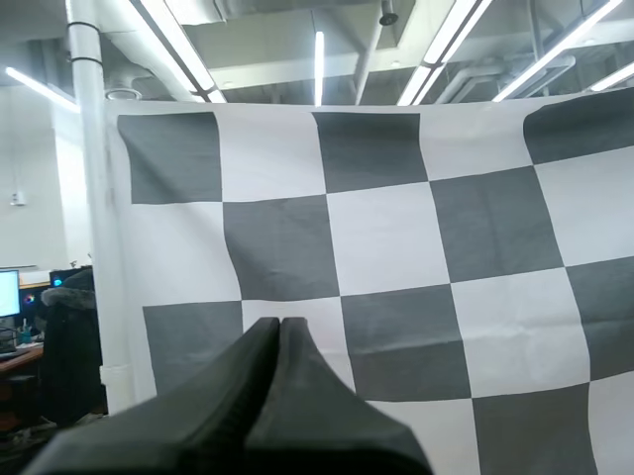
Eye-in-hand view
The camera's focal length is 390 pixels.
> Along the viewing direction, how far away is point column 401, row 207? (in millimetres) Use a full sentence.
From the viewpoint of this photo, point column 401, row 207 is 577 millimetres away.
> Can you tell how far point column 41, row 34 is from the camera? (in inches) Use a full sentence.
In camera coordinates, point column 41, row 34 has a depth of 99.6 inches.
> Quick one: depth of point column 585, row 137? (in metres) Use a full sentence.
In camera coordinates, point column 585, row 137 has a depth of 0.568 metres.
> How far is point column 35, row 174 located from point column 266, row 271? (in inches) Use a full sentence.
The distance from point column 35, row 174 to point column 266, row 271 is 175.1 inches.
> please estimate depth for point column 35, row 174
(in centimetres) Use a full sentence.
From where the picture was taken, point column 35, row 174 is about 389.4 centimetres away.
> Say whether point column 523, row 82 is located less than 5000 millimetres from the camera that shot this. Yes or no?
Yes.
